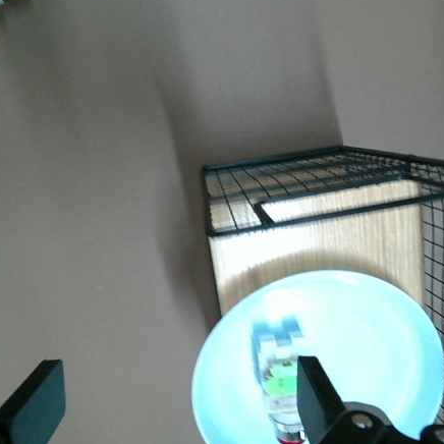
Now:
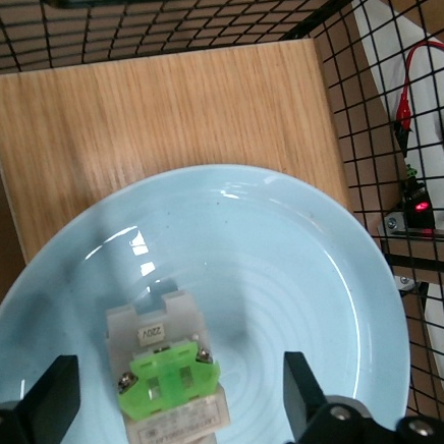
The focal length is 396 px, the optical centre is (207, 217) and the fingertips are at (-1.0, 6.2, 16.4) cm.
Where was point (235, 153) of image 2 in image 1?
[347, 251]
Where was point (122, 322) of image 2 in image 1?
[268, 346]
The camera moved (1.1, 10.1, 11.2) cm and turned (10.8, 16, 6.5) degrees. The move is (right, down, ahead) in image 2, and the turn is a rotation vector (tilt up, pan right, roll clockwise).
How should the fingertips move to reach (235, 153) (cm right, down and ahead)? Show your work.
Match in image 1: (347, 251)
Lens distortion: small
Without the rotation = (347, 251) rotated by (-10.8, -16, -6.5) degrees = (240, 315)
Disparity in y = 315 − 153 = 162 px
Pixels from centre = 315 − 217 = 98 px
Depth = (focal length × move down − pixels from centre × move ahead) ÷ disparity = (396 × 10.1 − 98 × 11.2) ÷ 162 = (3999.6 − 1097.6) ÷ 162 = 2902 ÷ 162 = 17.9 cm
Right of the camera = (x − centre x) × depth ÷ focal length = (235 − 207) × 17.9 ÷ 396 = 1.3 cm
Down from the camera = (y − centre y) × depth ÷ focal length = (153 − 217) × 17.9 ÷ 396 = -2.9 cm
Offset = (right, down, depth) − fingertips = (1.3, -2.9, 17.9) − (-1.0, 6.2, 16.4) = (2.3, -9.1, 1.5) cm
Between the fingers? no
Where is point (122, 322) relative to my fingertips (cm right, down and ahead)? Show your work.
Match in image 1: (268, 346)
Lens distortion: small
Without the rotation = (268, 346) rotated by (-10.8, -16, -6.5) degrees = (177, 431)
Disparity in y = 431 − 322 = 109 px
Pixels from centre = 431 − 217 = 214 px
Depth = (focal length × move down − pixels from centre × move ahead) ÷ disparity = (396 × 10.1 − 214 × 11.2) ÷ 109 = (3999.6 − 2396.8) ÷ 109 = 1602.8 ÷ 109 = 14.7 cm
Right of the camera = (x − centre x) × depth ÷ focal length = (122 − 207) × 14.7 ÷ 396 = -3.2 cm
Down from the camera = (y − centre y) × depth ÷ focal length = (322 − 217) × 14.7 ÷ 396 = 3.9 cm
Offset = (right, down, depth) − fingertips = (-3.2, 3.9, 14.7) − (-1.0, 6.2, 16.4) = (-2.2, -2.3, -1.7) cm
Between the fingers? no
